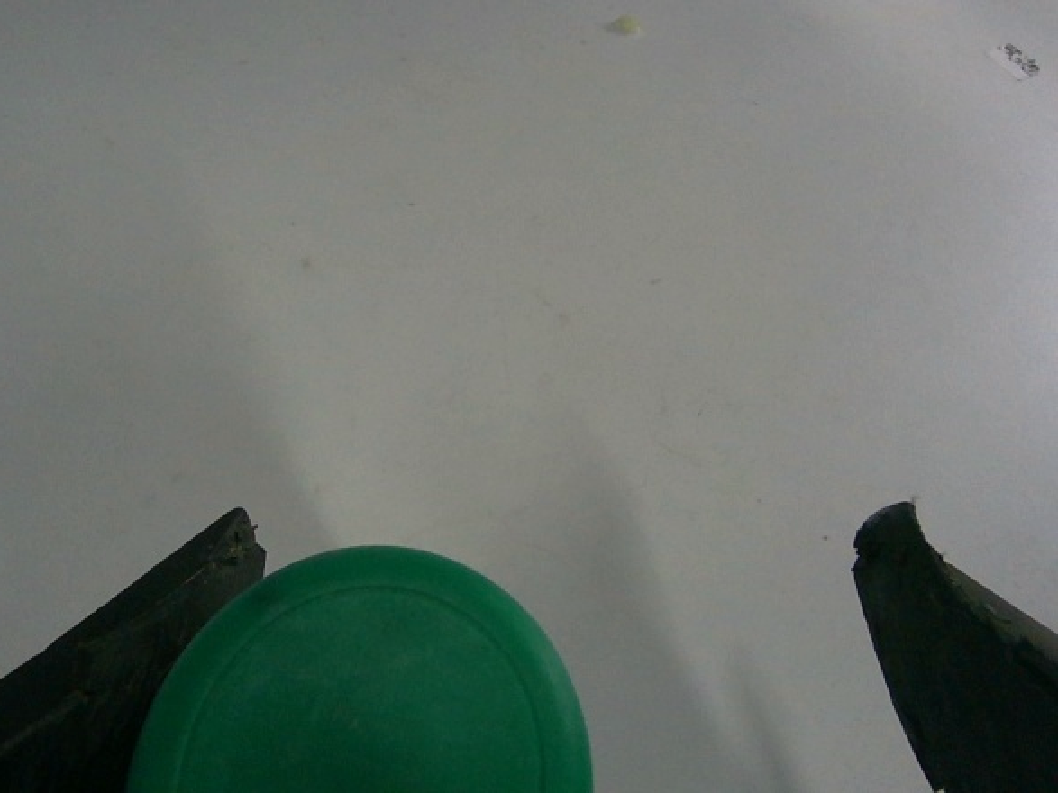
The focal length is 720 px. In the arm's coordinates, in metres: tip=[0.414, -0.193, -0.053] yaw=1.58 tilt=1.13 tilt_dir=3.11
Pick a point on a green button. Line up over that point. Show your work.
Green button: pixel (364, 683)
Going straight down, the gripper lands at: (513, 620)
Offset right in the image ~ -0.022 m
Offset up in the image ~ -0.024 m
Image right, in the arm's axes = (cos(yaw), sin(yaw)) = (cos(1.58), sin(1.58)) = (-0.009, 1.000)
Image up, in the arm's axes = (-sin(yaw), cos(yaw)) = (-1.000, -0.009)
Move = offset right * image right + offset up * image up = -0.022 * (-0.009, 1.000) + (-0.024) * (-1.000, -0.009) = (0.024, -0.022) m
Goal = tip + move = (0.414, -0.193) + (0.024, -0.022) = (0.438, -0.215) m
Distance to move = sqrt(0.024**2 + (-0.022)**2) = 0.033 m
Lined up before the move (within 0.02 m)? 0.033 >= 0.02, so no
